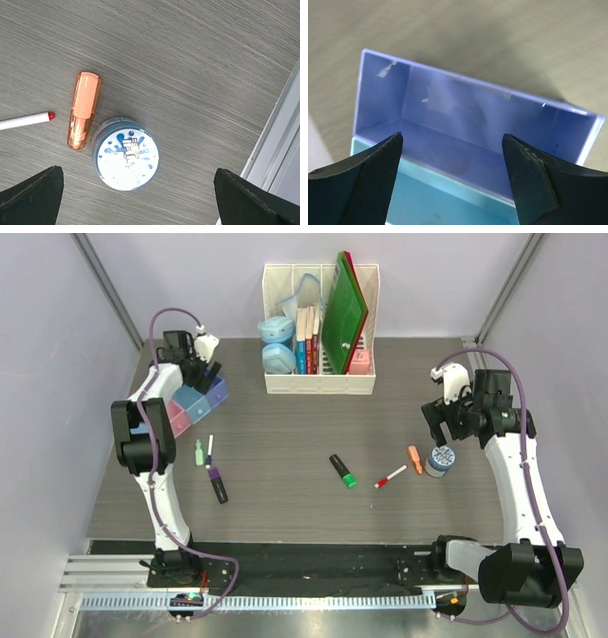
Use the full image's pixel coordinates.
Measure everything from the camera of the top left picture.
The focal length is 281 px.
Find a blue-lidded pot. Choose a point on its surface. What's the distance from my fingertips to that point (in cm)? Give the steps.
Where the fingertips would meet: pixel (137, 172), depth ≈ 14.9 cm
Blue-lidded pot: pixel (126, 163), depth ≈ 26.4 cm
Forward = object depth − fingertip depth = 26.4 − 14.9 = 11.5 cm
Right of the fingertips ≈ -1.3 cm
Down from the fingertips ≈ 0.5 cm
Straight-line distance = √(forward² + right² + down²) = √(11.5² + (-1.3)² + 0.5²) = 11.6 cm
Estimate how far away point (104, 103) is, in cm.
31.8
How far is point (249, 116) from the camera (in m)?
0.357
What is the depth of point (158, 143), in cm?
34.0
